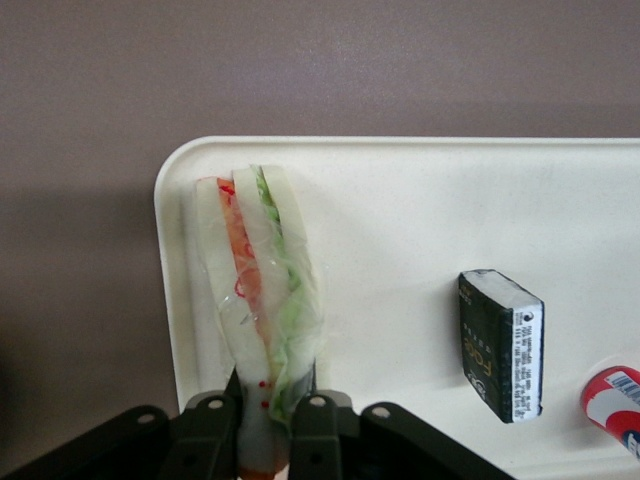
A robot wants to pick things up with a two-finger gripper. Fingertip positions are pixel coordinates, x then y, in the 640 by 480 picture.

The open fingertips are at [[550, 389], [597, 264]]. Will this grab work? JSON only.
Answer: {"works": false, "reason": "misses"}

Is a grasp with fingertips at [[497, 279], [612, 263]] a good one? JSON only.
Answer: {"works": false, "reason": "finger_hits_object"}

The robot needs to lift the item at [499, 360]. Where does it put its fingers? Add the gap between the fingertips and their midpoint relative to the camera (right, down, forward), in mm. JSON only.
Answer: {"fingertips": [[437, 342], [551, 328]], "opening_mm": 76, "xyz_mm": [109, 57, 243]}

